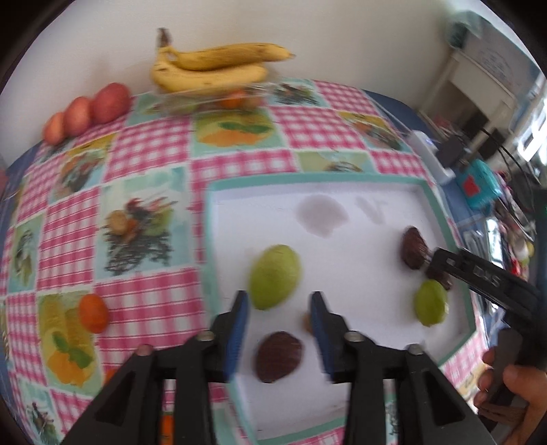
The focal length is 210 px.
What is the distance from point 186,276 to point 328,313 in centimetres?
13.2

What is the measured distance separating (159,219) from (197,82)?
0.18 m

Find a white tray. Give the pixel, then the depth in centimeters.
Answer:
[308,180], 20.9 centimeters

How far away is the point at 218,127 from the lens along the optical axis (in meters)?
0.25

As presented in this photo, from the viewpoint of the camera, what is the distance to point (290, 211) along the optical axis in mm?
213

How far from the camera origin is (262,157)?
0.23 m

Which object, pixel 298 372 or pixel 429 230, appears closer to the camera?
pixel 298 372

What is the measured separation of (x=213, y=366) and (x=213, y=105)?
1.032ft

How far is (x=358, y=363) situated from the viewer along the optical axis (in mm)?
61

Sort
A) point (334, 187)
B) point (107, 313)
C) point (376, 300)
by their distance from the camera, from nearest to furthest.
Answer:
point (107, 313), point (376, 300), point (334, 187)

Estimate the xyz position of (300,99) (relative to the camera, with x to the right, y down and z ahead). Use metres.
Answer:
(0.043, -0.259, 0.318)

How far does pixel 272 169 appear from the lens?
228mm

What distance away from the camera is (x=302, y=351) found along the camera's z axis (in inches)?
5.48

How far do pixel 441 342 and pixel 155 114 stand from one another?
1.744 feet

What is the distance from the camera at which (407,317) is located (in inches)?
7.33

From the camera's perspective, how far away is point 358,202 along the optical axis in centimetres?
23.3

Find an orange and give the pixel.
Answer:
[93, 313]

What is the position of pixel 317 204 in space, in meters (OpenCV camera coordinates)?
(0.043, -0.039, 0.221)

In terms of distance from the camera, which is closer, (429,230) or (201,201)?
(201,201)
